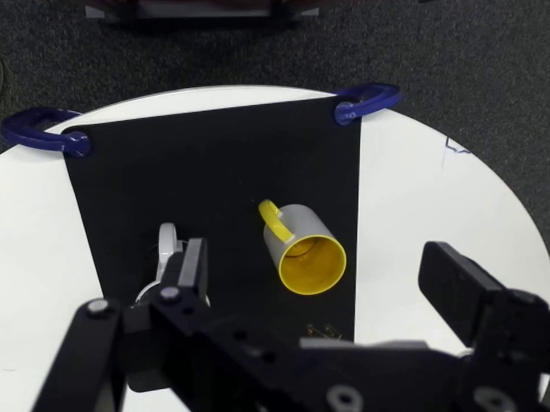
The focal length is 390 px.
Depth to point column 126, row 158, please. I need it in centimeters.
Roughly 46.6 cm
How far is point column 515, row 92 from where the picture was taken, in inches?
Roughly 54.0 in
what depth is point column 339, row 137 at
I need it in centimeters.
Roughly 51.5 cm
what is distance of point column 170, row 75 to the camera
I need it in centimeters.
Roughly 111.8 cm
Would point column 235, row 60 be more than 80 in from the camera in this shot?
No
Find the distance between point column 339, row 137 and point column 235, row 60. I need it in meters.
Roughly 0.740 m
